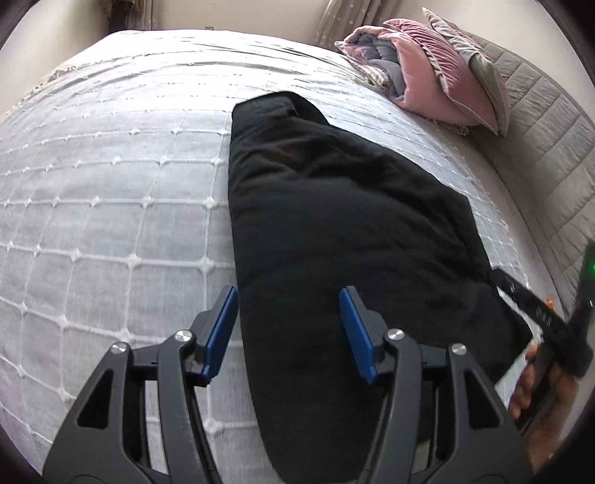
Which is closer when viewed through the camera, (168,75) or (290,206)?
(290,206)

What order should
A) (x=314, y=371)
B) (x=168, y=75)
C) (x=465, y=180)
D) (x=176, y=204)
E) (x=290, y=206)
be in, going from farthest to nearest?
1. (x=465, y=180)
2. (x=168, y=75)
3. (x=176, y=204)
4. (x=290, y=206)
5. (x=314, y=371)

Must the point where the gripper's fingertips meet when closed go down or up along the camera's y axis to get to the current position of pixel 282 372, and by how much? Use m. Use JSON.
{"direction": "down", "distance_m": 0.040}

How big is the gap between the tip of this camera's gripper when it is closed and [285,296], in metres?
0.006

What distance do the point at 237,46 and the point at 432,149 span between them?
0.780 meters

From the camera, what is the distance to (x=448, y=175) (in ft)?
1.514

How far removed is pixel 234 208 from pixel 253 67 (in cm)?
55.5

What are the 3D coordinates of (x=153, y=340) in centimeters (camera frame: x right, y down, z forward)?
(-11.2, 8.7, 15.7)

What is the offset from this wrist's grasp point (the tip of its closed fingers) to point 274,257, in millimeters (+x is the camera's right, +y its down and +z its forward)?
(-8, -22, 21)

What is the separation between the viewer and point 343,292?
115 mm

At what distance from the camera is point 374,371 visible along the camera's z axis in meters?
0.066

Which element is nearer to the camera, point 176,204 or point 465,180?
point 176,204

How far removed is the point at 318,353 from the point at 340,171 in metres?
0.158

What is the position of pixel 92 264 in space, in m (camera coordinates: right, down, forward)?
(-0.189, 0.026, 0.164)

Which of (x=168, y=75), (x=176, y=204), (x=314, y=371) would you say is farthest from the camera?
(x=168, y=75)

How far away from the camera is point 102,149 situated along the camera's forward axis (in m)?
0.233

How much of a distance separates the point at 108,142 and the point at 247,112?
0.704 feet

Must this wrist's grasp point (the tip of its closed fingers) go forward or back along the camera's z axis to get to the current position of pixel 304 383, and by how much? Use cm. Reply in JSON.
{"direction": "back", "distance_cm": 2.3}

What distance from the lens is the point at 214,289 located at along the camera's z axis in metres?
0.197

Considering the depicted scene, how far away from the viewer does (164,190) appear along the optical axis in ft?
0.766

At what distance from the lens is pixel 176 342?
0.070 meters

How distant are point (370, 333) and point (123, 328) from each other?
19.2 centimetres

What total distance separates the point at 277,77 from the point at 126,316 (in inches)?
23.88

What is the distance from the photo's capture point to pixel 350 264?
153 millimetres

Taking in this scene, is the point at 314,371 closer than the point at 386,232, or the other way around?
the point at 314,371

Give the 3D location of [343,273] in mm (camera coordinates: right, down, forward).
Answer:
(37, 24, 149)

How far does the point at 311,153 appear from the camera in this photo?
0.209 metres
